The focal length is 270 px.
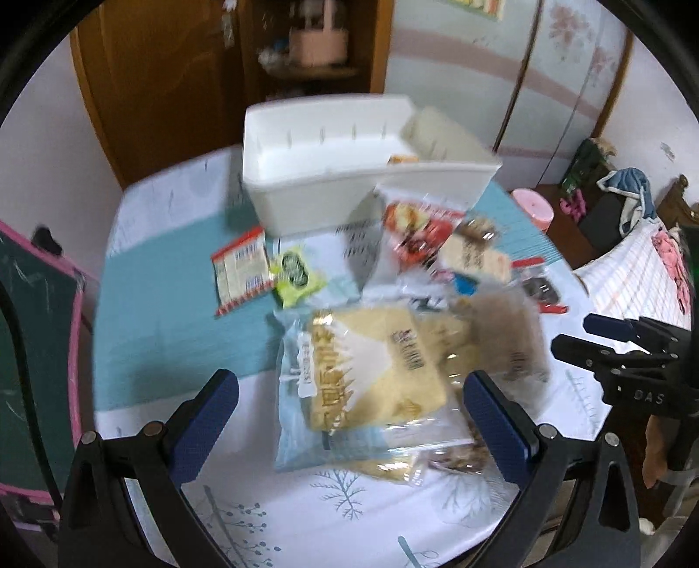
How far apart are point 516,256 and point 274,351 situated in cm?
32.6

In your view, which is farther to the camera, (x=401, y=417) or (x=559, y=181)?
(x=559, y=181)

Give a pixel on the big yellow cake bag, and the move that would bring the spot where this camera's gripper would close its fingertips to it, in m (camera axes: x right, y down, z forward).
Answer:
(371, 371), offset (0.018, 0.018, 0.053)

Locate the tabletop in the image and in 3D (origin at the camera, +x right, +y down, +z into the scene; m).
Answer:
(166, 306), at (-0.202, 0.011, 0.253)

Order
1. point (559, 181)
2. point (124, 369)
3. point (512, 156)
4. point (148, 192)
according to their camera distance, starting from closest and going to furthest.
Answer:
point (124, 369) → point (148, 192) → point (512, 156) → point (559, 181)

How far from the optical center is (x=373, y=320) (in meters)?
0.224

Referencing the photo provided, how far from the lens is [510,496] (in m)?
0.165

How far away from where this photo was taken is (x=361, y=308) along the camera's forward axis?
23.8cm

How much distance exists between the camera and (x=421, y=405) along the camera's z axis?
0.168 m

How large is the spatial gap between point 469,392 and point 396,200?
0.199 metres

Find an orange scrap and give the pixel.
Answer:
(403, 160)

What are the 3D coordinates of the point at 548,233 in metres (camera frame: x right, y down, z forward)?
(1.324, -0.409, 1.366)

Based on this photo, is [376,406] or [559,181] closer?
[376,406]

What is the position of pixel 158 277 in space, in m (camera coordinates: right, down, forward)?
(-0.232, -0.023, 0.272)

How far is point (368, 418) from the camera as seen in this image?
15.9 cm

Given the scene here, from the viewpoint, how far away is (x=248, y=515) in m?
0.158

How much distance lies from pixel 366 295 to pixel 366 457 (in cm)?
16.0

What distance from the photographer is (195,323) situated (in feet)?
0.807

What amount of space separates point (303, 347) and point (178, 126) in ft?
4.932

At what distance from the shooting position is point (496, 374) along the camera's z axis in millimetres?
181
